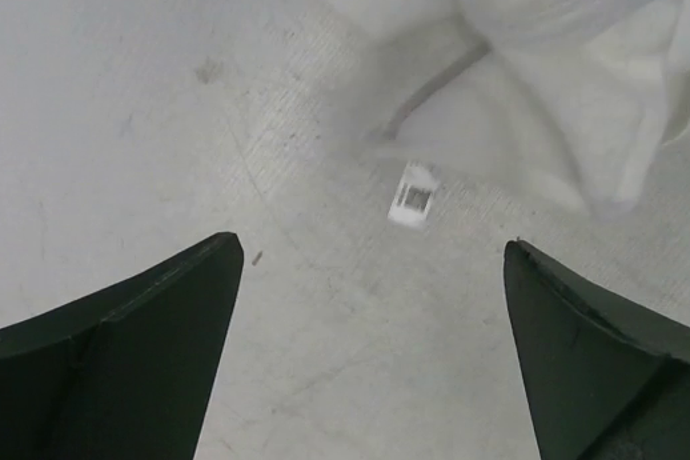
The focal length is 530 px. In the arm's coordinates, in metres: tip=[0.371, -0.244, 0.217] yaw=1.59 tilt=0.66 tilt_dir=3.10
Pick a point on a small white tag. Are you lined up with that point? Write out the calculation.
Small white tag: at (418, 186)
Where the gripper would land if it went straight down: (370, 144)
Offset right in the image ≈ 0.032 m
Offset up in the image ≈ -0.029 m
Image right, in the arm's axes = (cos(yaw), sin(yaw)) = (cos(1.59), sin(1.59)) = (-0.019, 1.000)
Image up, in the arm's axes = (-sin(yaw), cos(yaw)) = (-1.000, -0.019)
Move = offset right × image right + offset up × image up = 0.032 × (-0.019, 1.000) + (-0.029) × (-1.000, -0.019) = (0.028, 0.033) m
Goal = tip + move = (0.371, -0.244) + (0.028, 0.033) = (0.399, -0.211) m
Distance to move = √(0.028² + 0.033²) = 0.043 m
Lined up (within 0.02 m)? 0.043 ≥ 0.02, so no
